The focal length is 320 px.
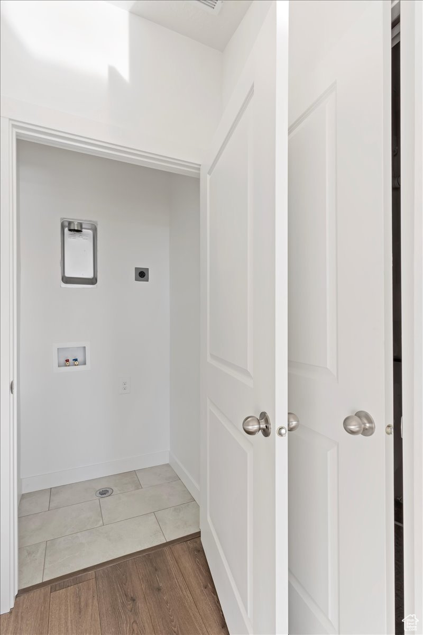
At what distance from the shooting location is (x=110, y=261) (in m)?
2.35

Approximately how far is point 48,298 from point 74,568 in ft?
5.04

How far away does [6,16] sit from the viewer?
4.09ft

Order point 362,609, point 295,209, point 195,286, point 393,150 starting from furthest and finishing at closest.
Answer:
point 195,286 > point 393,150 > point 295,209 > point 362,609

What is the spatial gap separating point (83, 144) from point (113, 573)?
1.94m

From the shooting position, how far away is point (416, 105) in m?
0.67

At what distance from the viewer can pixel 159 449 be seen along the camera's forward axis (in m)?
2.54

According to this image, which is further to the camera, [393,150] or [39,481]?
[39,481]

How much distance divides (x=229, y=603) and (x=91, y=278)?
1.97m

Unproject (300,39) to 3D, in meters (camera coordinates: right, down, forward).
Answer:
(0.32, -1.00, 1.14)

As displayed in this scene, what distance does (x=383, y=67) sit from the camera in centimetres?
71

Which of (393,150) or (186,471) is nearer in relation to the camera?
(393,150)

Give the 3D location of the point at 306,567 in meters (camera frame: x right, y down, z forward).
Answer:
(0.29, 0.77, 0.97)

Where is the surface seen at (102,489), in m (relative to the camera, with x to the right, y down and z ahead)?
(-0.74, 1.17, 2.17)

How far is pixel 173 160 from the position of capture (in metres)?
1.56

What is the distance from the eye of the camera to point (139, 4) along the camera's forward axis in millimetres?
1419

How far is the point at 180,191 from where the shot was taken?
7.45ft

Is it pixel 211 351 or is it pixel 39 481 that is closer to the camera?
pixel 211 351

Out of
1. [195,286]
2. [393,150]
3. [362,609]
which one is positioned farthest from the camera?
[195,286]

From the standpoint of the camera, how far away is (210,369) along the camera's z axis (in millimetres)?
1417

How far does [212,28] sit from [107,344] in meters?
1.97

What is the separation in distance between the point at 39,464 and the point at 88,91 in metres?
2.22

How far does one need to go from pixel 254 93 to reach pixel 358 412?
90 centimetres
